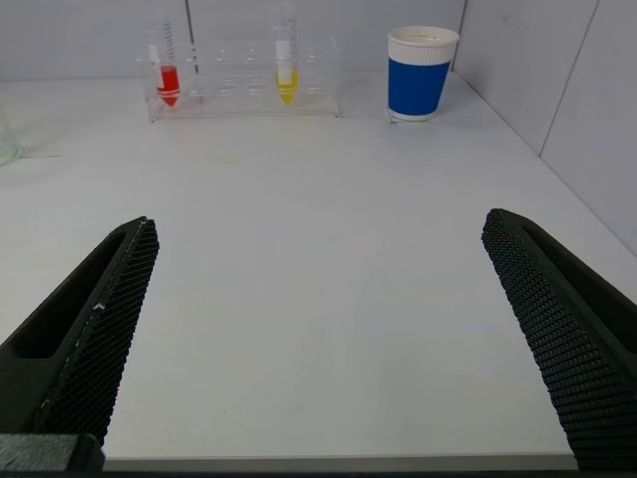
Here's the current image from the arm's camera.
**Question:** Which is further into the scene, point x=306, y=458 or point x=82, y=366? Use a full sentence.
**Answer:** Of point x=306, y=458 and point x=82, y=366, the one with the larger depth is point x=306, y=458.

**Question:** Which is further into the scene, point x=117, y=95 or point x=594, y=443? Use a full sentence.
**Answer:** Of point x=117, y=95 and point x=594, y=443, the one with the larger depth is point x=117, y=95.

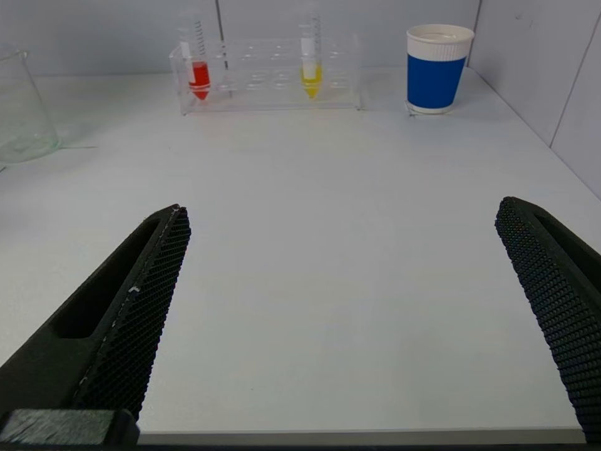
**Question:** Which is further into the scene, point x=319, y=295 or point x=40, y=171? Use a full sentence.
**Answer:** Of point x=319, y=295 and point x=40, y=171, the one with the larger depth is point x=40, y=171.

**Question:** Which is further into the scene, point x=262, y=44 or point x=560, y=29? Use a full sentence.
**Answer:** Of point x=262, y=44 and point x=560, y=29, the one with the larger depth is point x=262, y=44.

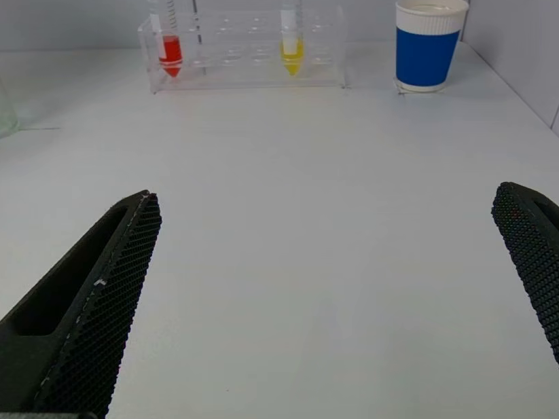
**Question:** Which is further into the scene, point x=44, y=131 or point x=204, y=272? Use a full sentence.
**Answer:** Of point x=44, y=131 and point x=204, y=272, the one with the larger depth is point x=44, y=131.

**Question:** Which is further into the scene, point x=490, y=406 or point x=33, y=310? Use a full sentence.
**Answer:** Of point x=490, y=406 and point x=33, y=310, the one with the larger depth is point x=490, y=406.

